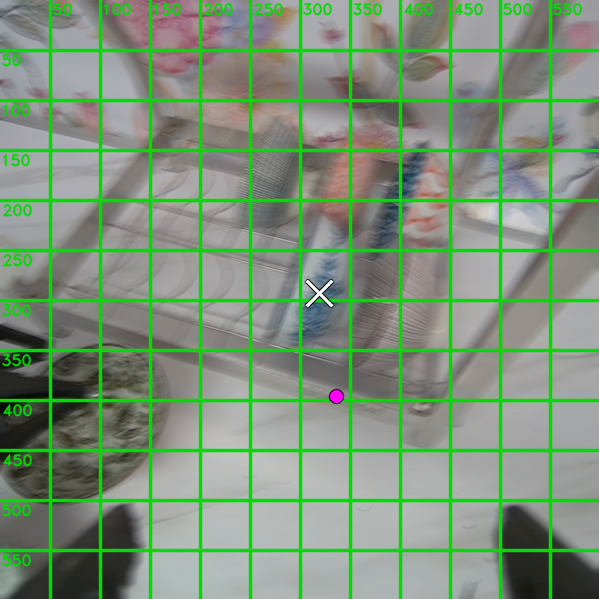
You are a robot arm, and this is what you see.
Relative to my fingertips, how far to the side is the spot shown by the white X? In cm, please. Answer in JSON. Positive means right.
{"right_cm": 0.8}
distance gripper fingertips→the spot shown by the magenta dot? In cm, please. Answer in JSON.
{"result_cm": 20.1}
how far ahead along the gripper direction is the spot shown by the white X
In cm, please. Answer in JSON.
{"result_cm": 19.1}
